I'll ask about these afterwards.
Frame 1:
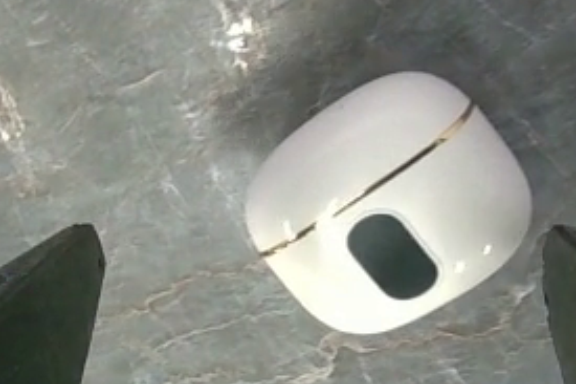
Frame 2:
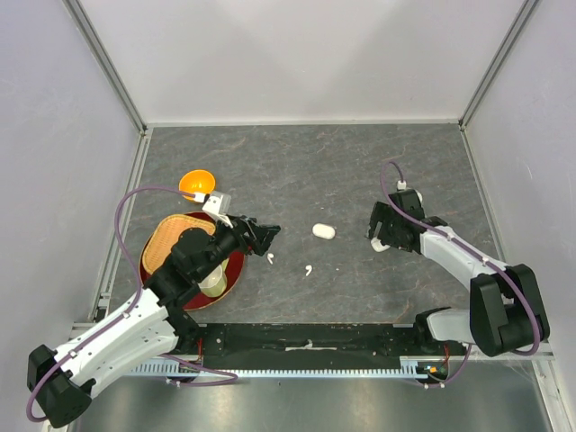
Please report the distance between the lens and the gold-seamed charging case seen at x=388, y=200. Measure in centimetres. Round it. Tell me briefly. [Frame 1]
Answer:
Maybe 15 cm.
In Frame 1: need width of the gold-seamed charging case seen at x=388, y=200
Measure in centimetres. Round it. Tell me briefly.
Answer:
The gold-seamed charging case seen at x=388, y=200: about 5 cm.
